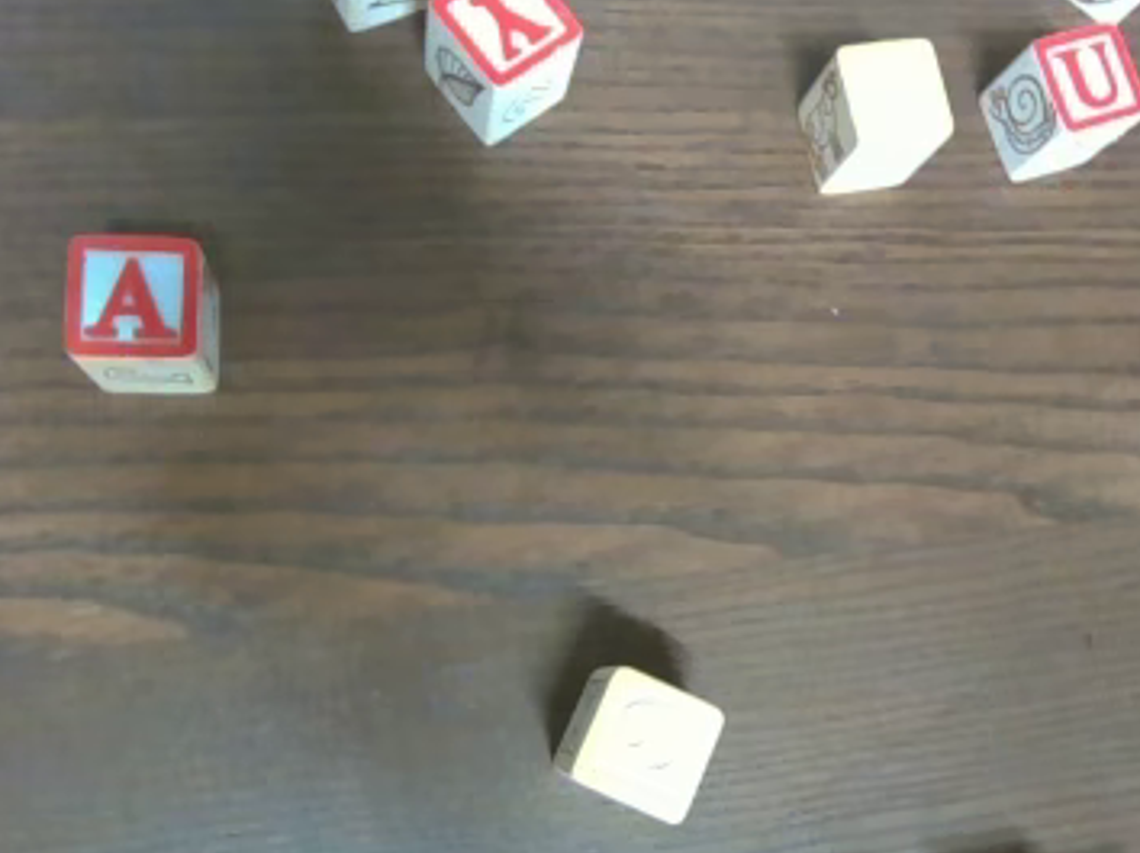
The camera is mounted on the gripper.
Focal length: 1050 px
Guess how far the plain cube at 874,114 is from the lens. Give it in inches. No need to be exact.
The camera sees the plain cube at 874,114 at a depth of 11 inches.

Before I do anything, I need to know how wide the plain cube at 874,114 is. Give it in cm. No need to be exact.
A gripper closing on the plain cube at 874,114 needs an opening of about 4 centimetres.

